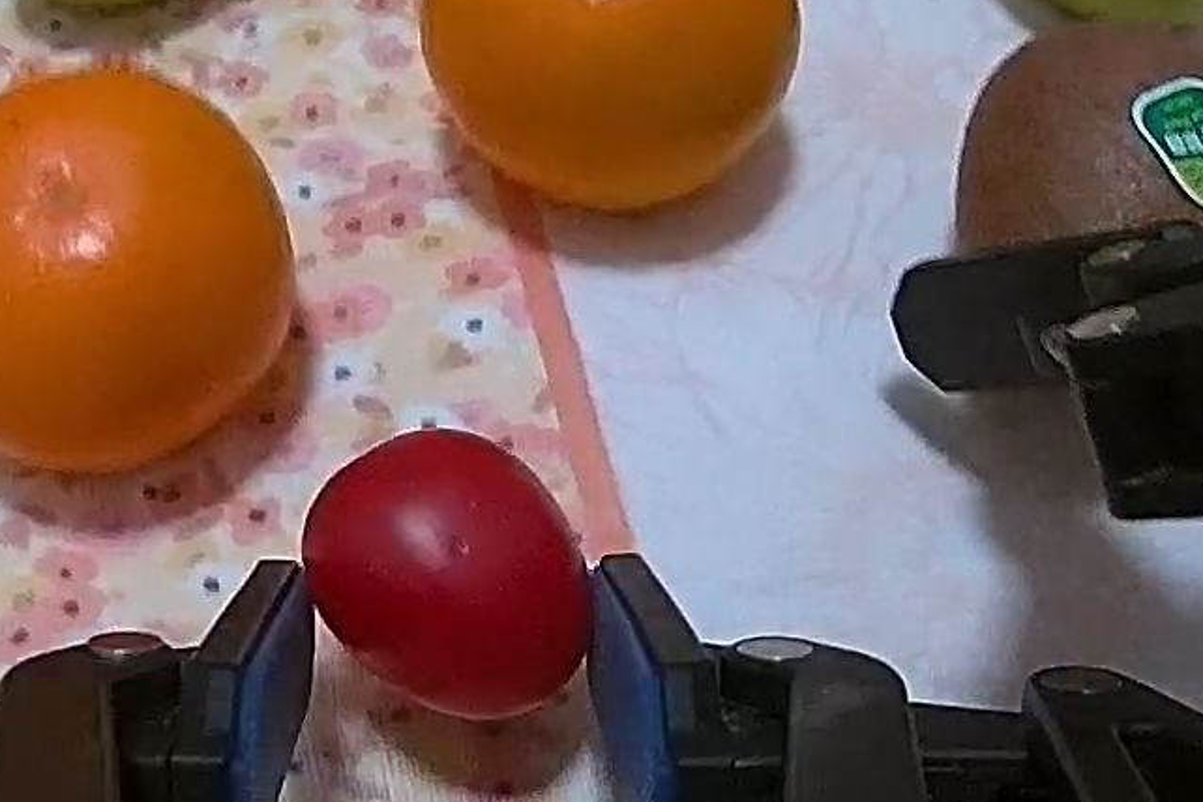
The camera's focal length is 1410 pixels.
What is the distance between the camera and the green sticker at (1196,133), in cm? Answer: 17.3 centimetres
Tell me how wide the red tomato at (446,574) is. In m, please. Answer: 0.034 metres
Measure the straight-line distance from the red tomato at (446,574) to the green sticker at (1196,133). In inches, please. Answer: 4.7 inches
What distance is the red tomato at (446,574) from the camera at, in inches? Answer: 5.7 inches
